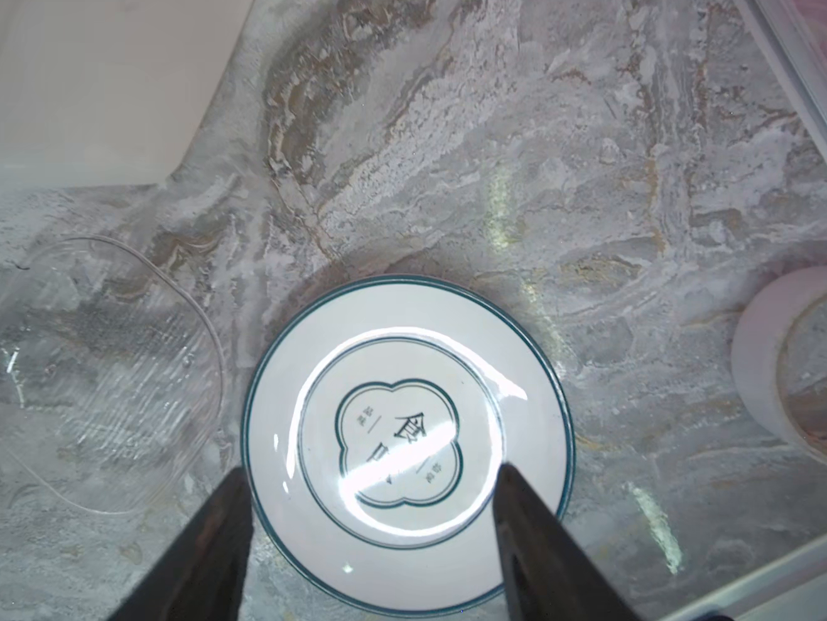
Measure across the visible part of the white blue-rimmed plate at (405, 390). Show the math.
Real size ≈ 18.1 cm
Edge pixels: (299, 570), (510, 318)
Size in pixels = √((510 − 299)² + (570 − 318)²) = 329 px
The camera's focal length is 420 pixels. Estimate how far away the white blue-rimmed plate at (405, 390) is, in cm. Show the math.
Depth = focal length × real size / size in pixels = 420 × 18.1 / 329 = 23.1 cm
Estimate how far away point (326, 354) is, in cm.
24.3
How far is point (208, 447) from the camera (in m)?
0.262
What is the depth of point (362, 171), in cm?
24.0
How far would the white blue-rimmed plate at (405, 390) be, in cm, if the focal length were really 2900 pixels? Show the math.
Depth = focal length × real size / size in pixels = 2900 × 18.1 / 329 = 159.5 cm
